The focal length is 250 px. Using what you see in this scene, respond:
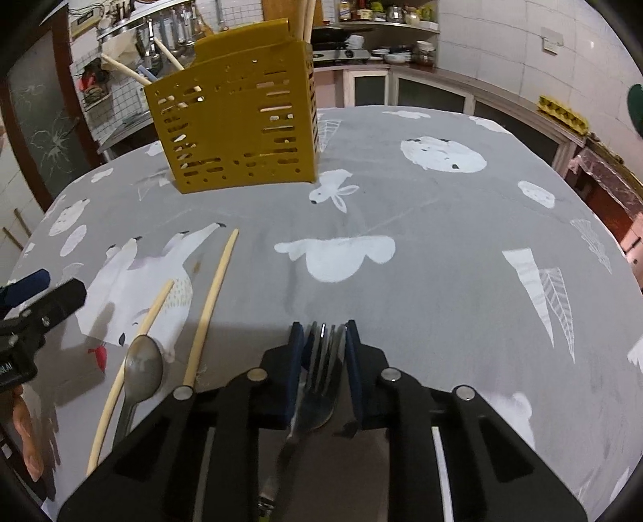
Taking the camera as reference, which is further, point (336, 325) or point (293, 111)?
point (293, 111)

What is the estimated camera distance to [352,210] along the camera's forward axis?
189 millimetres

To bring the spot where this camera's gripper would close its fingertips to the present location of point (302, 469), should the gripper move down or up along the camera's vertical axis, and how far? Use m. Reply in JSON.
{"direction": "down", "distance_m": 0.057}

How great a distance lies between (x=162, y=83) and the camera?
138 millimetres

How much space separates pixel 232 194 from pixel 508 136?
0.465m

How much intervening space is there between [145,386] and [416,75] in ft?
4.916

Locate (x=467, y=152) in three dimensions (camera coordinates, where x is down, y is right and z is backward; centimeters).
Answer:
(-14.2, 18.5, -25.4)

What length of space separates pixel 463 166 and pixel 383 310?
209 mm

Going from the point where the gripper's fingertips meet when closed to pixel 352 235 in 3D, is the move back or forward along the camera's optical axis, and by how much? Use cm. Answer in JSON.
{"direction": "forward", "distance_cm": 4.2}

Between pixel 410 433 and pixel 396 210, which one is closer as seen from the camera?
pixel 410 433

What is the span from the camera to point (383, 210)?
18.7cm

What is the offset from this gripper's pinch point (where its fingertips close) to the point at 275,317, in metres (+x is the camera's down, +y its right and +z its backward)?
(-0.006, -0.028, -0.006)

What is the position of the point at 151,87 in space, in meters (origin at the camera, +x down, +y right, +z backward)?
(-0.158, -0.153, -0.138)

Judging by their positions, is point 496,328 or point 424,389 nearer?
point 424,389

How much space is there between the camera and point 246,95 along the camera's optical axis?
15.9cm

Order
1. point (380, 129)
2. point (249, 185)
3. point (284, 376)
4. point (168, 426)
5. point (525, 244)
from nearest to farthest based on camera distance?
point (168, 426), point (284, 376), point (525, 244), point (249, 185), point (380, 129)

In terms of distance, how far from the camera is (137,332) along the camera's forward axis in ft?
0.426

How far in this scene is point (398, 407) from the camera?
6.1 centimetres

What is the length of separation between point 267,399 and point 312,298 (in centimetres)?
7.9

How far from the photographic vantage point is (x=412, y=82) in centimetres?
101.6

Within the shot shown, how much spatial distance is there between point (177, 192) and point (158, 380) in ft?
0.672

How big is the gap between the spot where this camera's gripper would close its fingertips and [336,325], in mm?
7

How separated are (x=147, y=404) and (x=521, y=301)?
24.3 cm

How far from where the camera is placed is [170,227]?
0.197 m

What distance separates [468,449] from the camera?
4.2 cm

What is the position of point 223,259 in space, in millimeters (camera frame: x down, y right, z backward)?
(-3, -68, -162)

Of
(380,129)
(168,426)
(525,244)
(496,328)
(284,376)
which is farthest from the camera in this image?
(380,129)
